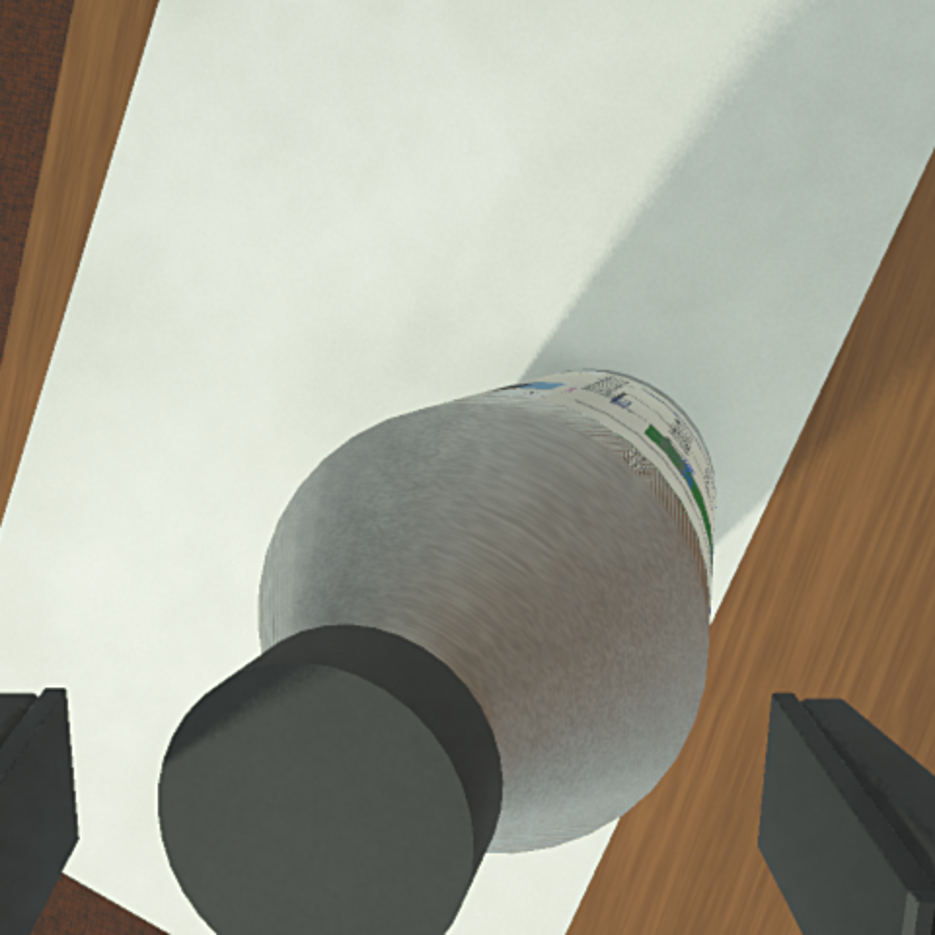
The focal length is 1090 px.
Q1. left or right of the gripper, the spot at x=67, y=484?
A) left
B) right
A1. A)

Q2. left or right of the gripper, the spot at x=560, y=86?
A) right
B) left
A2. A)

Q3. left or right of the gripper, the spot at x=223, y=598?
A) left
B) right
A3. A)

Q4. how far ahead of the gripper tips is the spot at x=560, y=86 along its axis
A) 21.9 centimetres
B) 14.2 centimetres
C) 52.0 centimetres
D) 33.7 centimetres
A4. A)

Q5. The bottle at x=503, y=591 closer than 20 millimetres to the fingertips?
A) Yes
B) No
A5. B)

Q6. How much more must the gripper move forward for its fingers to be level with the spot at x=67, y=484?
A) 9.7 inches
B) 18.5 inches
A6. A)

